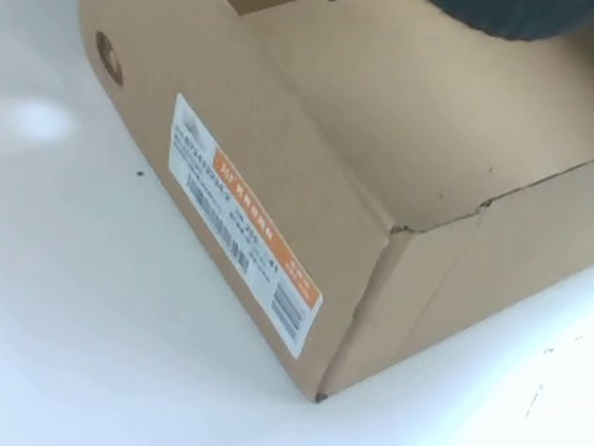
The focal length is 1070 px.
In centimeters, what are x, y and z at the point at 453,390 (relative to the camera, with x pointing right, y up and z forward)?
(6.8, -7.3, 45.7)

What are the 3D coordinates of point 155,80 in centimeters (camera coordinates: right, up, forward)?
(-5.9, 6.0, 45.6)

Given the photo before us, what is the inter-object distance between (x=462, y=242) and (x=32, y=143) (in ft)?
0.72

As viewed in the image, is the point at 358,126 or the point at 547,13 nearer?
the point at 547,13

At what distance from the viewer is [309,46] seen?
1.839 ft

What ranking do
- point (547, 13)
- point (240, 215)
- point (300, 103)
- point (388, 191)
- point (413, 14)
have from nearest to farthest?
point (547, 13) < point (300, 103) < point (240, 215) < point (388, 191) < point (413, 14)

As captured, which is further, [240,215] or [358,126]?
[358,126]

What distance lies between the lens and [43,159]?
1.604 feet

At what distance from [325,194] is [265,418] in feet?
0.37

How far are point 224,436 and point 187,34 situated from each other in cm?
15.8

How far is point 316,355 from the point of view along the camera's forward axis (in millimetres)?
418

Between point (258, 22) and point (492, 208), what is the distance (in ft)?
0.80

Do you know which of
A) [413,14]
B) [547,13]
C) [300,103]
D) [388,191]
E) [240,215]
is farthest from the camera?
[413,14]

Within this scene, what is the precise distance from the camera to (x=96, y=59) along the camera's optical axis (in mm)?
512

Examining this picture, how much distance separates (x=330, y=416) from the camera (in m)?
0.44

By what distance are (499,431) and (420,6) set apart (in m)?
0.26

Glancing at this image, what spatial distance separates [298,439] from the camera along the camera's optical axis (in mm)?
431

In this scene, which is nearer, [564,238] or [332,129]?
[564,238]

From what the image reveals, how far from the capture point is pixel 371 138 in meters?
0.53

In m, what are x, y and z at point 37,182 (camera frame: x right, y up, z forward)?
(-0.114, 0.018, 0.481)

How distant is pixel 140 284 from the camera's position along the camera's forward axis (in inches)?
18.12

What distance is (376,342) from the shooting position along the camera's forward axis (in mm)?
414

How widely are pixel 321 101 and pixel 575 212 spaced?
0.17 m
